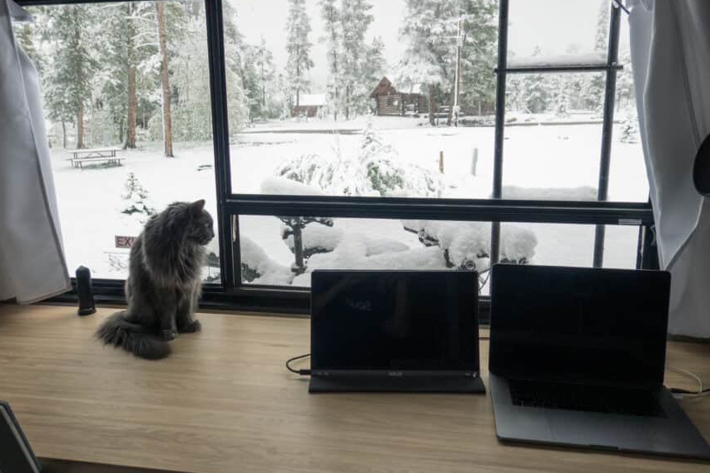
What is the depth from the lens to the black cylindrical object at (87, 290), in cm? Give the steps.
Opposite edges: (83, 265), (86, 315)
Physical size across the line of sight ≈ 19.0 cm
Apparent size = √((86 - 83)² + (315 - 265)²) = 50 px
Focal length ≈ 490 px
Depth = focal length × physical size / apparent size = 490 × 19.0 / 50 = 186.2 cm
